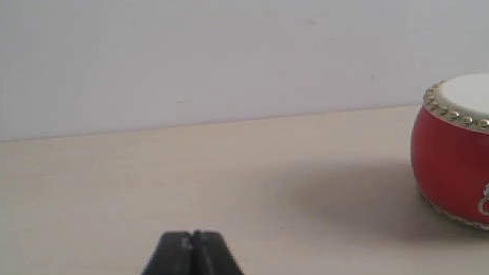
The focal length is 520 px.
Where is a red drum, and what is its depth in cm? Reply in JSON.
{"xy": [472, 133], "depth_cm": 40.7}
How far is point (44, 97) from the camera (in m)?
0.693
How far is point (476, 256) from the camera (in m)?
0.402
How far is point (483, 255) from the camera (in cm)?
40.3
